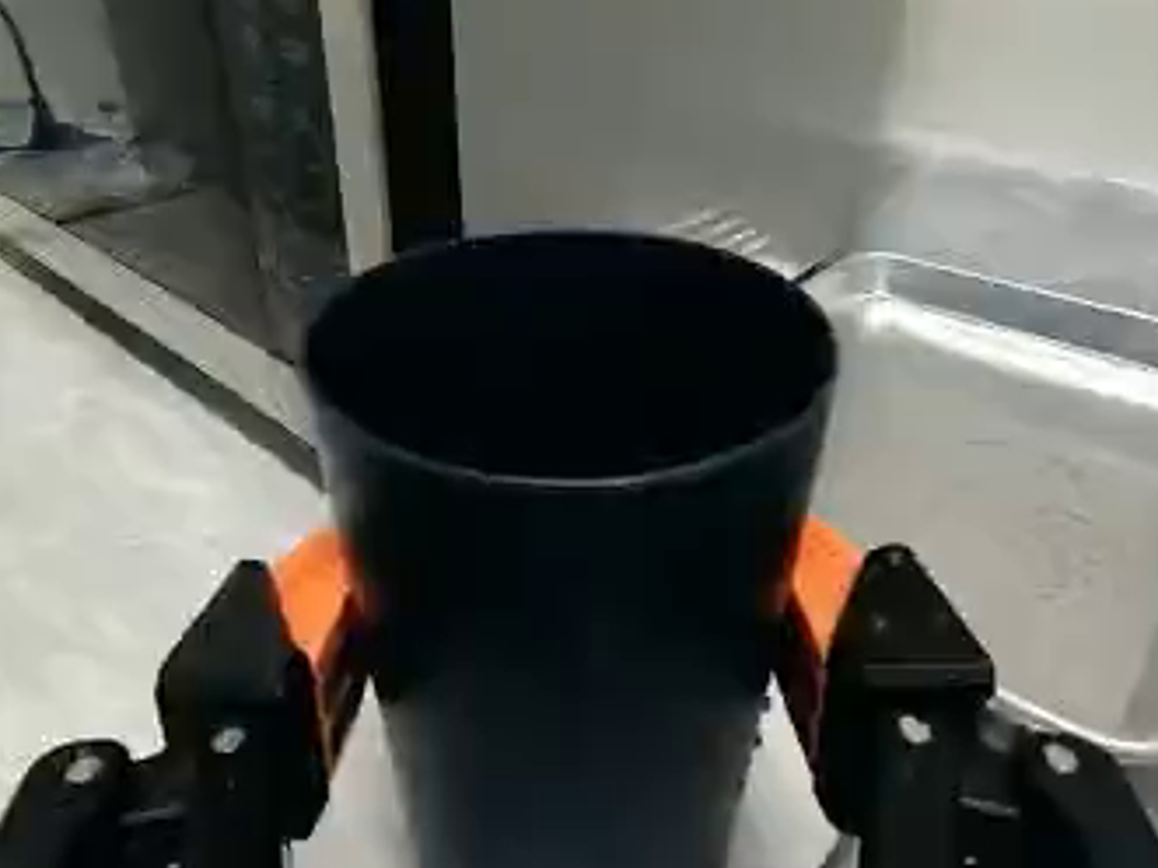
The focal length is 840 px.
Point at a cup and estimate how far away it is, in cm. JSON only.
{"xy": [568, 421], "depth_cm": 17.9}
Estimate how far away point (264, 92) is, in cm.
26.4
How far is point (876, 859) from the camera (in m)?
0.10
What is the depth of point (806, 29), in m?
0.40
